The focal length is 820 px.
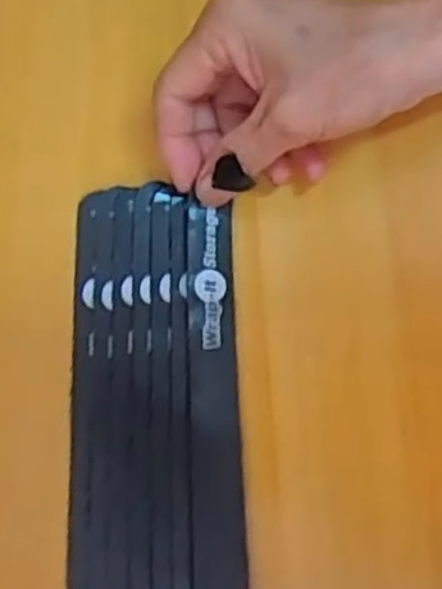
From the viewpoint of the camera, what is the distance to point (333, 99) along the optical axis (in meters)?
0.285

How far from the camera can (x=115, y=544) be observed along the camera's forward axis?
1.048ft

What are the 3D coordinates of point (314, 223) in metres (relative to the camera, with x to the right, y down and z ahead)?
(0.039, -0.030, 0.337)

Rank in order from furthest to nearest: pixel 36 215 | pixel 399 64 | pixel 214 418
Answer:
pixel 36 215 → pixel 214 418 → pixel 399 64

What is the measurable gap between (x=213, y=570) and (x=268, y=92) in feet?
0.554

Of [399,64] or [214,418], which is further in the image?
[214,418]

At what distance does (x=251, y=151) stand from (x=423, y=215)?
85 millimetres

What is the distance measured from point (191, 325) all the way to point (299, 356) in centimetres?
4.3

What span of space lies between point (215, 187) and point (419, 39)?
98 millimetres

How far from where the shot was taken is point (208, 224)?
1.090 feet

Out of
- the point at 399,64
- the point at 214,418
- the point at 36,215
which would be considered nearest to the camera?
the point at 399,64

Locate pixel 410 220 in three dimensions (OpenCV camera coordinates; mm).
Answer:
(79, -31, 338)

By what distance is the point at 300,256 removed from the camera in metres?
0.333

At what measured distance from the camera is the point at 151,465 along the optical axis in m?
0.316

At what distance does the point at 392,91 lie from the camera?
0.927 feet

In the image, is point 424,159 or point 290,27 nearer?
point 290,27

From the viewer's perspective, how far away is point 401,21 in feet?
0.908

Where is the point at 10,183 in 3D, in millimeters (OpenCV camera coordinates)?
(-91, -49, 360)

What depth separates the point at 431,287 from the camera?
0.330 meters

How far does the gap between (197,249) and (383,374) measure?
0.087 meters

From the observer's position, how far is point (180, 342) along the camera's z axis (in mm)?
325

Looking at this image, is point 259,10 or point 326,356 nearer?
point 259,10

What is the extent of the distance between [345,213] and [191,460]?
0.373ft
